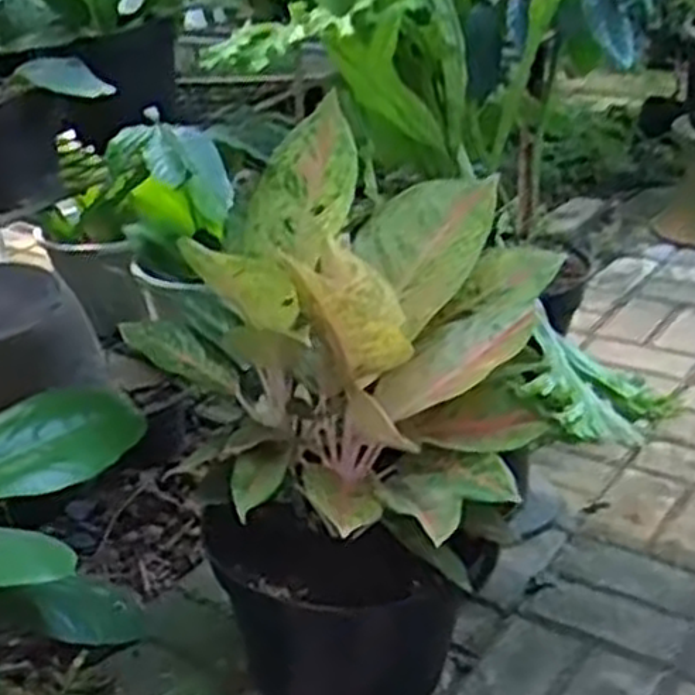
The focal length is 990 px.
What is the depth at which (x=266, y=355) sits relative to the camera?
3.294 ft

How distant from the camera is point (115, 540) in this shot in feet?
4.83

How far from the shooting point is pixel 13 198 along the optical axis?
3.295 ft

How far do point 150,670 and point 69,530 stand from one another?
362 millimetres

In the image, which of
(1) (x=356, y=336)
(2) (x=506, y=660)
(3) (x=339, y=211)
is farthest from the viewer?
(2) (x=506, y=660)

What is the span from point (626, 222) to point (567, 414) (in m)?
1.59

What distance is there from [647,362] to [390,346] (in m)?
1.21

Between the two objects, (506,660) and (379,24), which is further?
(506,660)

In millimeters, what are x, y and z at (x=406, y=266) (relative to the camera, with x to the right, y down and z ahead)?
(58, -81, 1078)

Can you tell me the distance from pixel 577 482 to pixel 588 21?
2.243 ft

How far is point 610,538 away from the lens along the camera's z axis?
1463mm

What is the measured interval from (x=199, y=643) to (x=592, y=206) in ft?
5.67

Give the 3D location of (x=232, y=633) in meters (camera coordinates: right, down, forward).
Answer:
(-0.146, 0.364, 1.215)

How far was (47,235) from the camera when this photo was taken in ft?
6.48

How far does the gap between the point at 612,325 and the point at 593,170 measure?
0.91m

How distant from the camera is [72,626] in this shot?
98.1 centimetres

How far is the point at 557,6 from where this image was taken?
1208mm

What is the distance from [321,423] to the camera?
1053mm

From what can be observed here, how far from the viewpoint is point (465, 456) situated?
1.00 metres

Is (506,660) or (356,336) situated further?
(506,660)

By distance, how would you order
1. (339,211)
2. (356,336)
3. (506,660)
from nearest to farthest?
(356,336) < (339,211) < (506,660)

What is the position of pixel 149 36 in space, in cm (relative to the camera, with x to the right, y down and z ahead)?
(-23.1, -35.1, 116.7)
